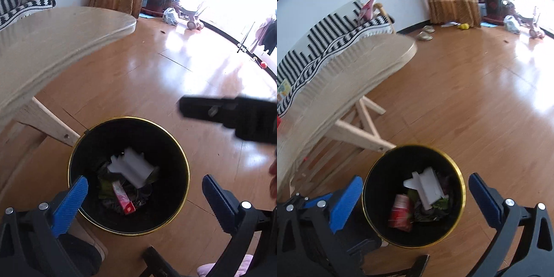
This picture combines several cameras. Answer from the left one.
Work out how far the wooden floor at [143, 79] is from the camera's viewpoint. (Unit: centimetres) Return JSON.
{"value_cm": 77.6}

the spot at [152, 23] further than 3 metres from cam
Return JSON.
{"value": false}

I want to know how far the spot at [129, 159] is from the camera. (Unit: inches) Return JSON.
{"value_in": 15.4}

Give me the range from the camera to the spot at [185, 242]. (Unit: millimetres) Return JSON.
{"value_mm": 419}

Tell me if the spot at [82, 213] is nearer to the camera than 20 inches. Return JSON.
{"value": true}

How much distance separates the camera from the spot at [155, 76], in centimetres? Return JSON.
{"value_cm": 81.4}

